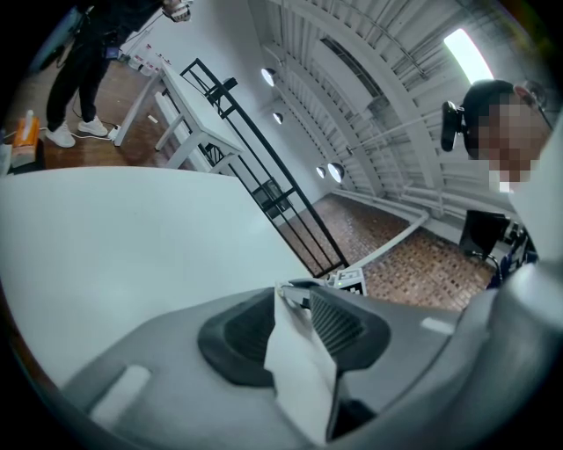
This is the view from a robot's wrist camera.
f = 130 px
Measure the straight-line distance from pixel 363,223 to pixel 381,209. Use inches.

~21.2in

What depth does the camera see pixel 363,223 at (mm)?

~2583mm

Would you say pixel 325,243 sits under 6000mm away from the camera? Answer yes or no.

yes

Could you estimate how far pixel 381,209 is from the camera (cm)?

~253.9cm

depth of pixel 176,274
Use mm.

~127mm

